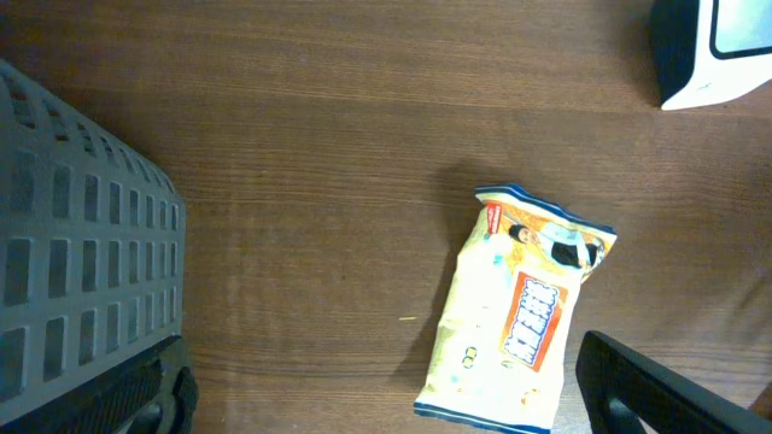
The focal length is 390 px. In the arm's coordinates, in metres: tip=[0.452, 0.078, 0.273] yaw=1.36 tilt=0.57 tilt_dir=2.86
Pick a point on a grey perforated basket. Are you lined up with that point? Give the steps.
Grey perforated basket: at (92, 205)
Going straight down, the gripper lands at: (373, 286)
Error right in the image ≈ -0.149 m
Error up in the image ≈ 0.051 m
Image right, in the arm's axes = (cos(yaw), sin(yaw)) = (cos(1.36), sin(1.36)) = (0.209, 0.978)
Image up, in the arm's axes = (-sin(yaw), cos(yaw)) = (-0.978, 0.209)
Move = error right * image right + error up * image up = -0.149 * (0.209, 0.978) + 0.051 * (-0.978, 0.209) = (-0.081, -0.135) m
Goal = tip + move = (0.452, 0.078) + (-0.081, -0.135) = (0.371, -0.057) m
Length of the move = sqrt((-0.081)^2 + (-0.135)^2) = 0.157 m
Lined up (within 0.02 m)? 0.157 >= 0.02, so no
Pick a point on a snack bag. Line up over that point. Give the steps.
Snack bag: at (534, 248)
Going straight down, the gripper lands at: (373, 286)
Error right in the image ≈ 0.139 m
Error up in the image ≈ 0.036 m
Image right, in the arm's axes = (cos(yaw), sin(yaw)) = (cos(1.36), sin(1.36)) = (0.209, 0.978)
Image up, in the arm's axes = (-sin(yaw), cos(yaw)) = (-0.978, 0.209)
Move = error right * image right + error up * image up = 0.139 * (0.209, 0.978) + 0.036 * (-0.978, 0.209) = (-0.006, 0.143) m
Goal = tip + move = (0.452, 0.078) + (-0.006, 0.143) = (0.446, 0.221) m
Length of the move = sqrt((-0.006)^2 + 0.143^2) = 0.143 m
Already lined up (within 0.02 m)? 0.143 >= 0.02, so no
